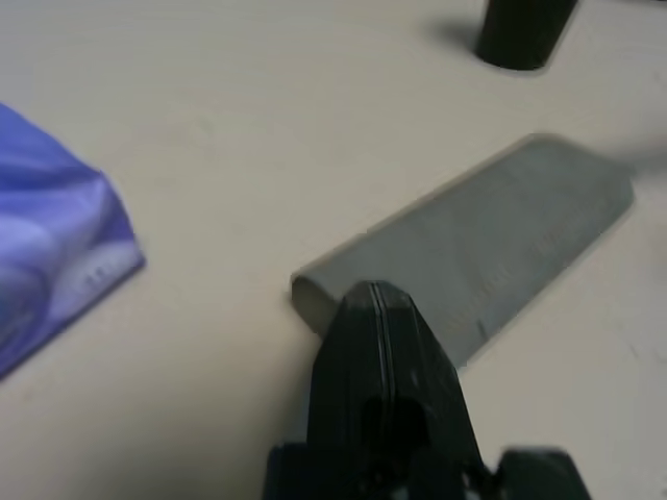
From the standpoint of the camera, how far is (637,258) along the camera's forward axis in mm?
182

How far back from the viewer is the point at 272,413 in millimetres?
126

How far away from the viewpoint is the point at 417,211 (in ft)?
0.500

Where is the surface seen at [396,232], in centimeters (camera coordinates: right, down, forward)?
(2.2, -0.6, 14.4)

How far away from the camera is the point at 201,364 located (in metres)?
0.136

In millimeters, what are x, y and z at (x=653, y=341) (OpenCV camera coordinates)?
(120, 34, 152)

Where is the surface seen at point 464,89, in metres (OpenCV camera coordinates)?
(0.093, -0.114, 0.290)

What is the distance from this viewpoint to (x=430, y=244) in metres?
0.142

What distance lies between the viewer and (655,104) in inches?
11.42

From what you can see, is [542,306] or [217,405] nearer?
[217,405]

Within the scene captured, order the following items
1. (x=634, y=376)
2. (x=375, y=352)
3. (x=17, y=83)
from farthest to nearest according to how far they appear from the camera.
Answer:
(x=17, y=83), (x=634, y=376), (x=375, y=352)

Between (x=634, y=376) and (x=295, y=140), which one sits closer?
(x=634, y=376)

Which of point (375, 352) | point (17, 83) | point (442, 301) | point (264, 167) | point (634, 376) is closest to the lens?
point (375, 352)

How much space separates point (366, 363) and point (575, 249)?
0.119 meters

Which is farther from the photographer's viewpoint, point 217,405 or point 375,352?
point 217,405

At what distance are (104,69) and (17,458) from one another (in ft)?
0.843

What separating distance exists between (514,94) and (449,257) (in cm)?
20.9

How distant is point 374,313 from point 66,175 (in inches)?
3.97

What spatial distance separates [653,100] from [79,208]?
14.47 inches

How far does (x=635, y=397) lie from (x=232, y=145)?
0.688 feet

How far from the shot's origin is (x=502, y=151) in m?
0.236

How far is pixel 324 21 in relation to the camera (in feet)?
1.210

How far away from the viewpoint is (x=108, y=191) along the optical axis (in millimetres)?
132
